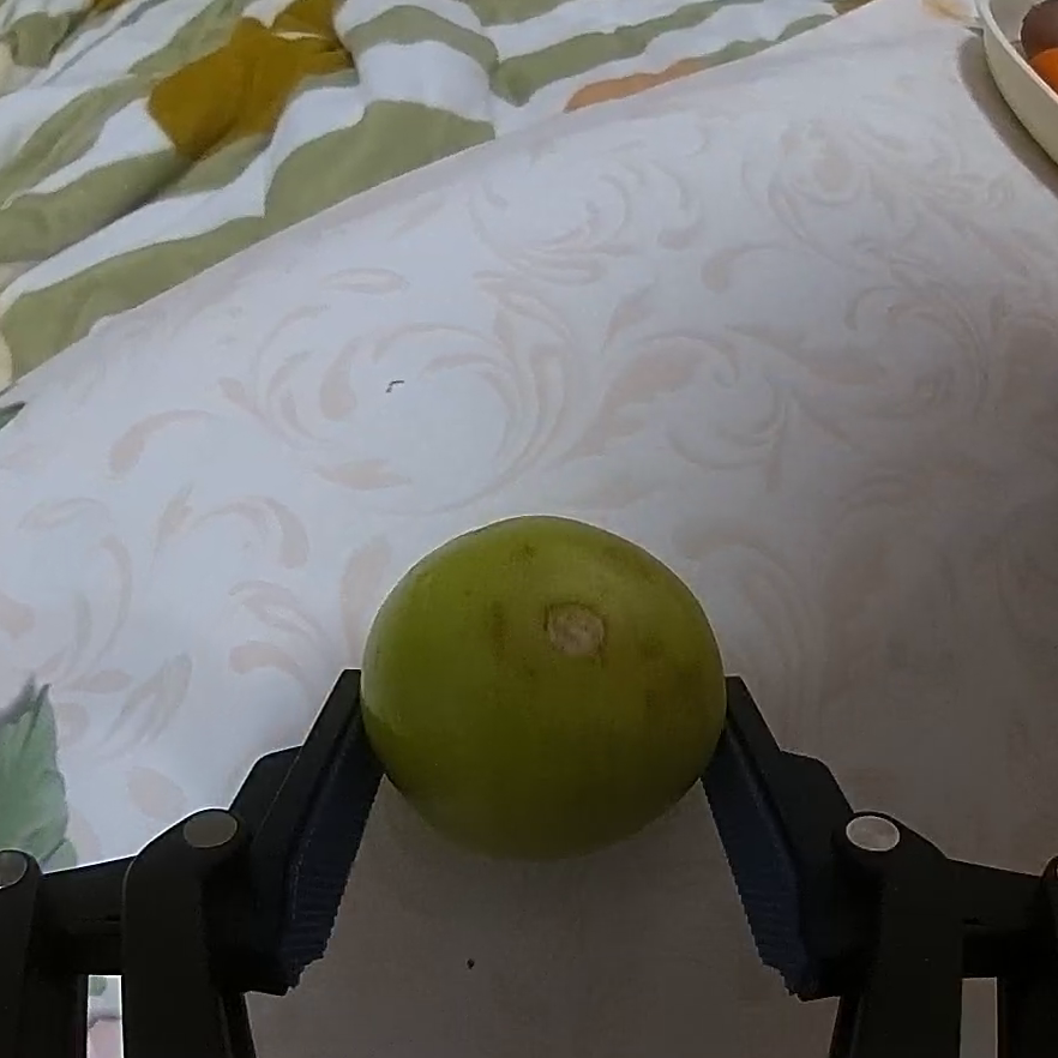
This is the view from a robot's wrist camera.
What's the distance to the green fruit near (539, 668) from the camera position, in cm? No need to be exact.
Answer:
9 centimetres
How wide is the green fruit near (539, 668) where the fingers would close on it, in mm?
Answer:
46 millimetres
